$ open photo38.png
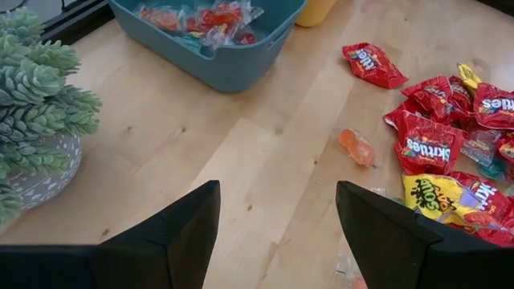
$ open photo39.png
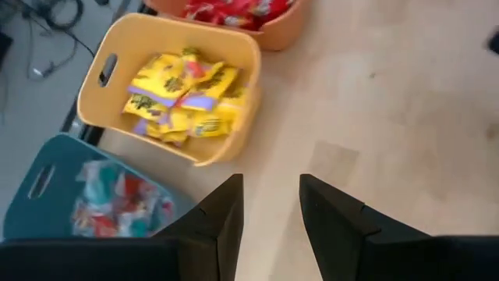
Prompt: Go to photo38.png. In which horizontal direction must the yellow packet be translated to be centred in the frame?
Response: Left

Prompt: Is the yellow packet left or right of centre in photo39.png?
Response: Left

